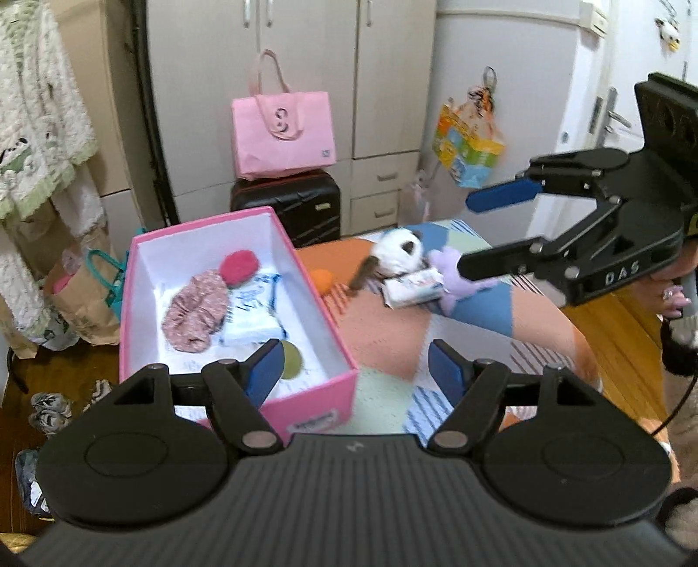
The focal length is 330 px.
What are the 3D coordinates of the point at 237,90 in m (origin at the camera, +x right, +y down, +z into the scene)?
(-0.370, -0.575, 0.885)

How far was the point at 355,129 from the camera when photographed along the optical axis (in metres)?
1.178

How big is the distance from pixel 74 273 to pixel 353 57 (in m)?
1.209

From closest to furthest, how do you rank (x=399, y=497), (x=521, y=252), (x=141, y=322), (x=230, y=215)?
(x=399, y=497) < (x=521, y=252) < (x=141, y=322) < (x=230, y=215)

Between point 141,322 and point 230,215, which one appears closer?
point 141,322

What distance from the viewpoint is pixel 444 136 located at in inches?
42.64

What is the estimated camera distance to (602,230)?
13.7 centimetres

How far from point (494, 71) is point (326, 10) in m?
0.600

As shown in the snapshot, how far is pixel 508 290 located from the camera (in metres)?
0.499

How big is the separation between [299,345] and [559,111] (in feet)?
2.955

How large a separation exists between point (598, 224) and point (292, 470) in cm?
17.5

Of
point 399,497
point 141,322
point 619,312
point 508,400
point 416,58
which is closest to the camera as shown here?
point 399,497

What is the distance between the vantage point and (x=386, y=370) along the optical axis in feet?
1.248

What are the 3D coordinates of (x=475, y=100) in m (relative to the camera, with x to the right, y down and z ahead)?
(0.414, -0.572, 0.936)

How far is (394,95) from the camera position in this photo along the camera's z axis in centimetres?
115.3

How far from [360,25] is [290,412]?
1.180 meters

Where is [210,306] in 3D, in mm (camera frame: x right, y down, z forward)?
(-183, 48, 390)

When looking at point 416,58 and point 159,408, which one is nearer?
point 159,408

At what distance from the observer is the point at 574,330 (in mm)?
434

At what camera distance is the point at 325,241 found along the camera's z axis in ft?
3.700

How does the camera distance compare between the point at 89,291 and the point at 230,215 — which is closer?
the point at 230,215

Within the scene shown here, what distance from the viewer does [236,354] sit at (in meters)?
0.372

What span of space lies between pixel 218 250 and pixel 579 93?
3.228 ft
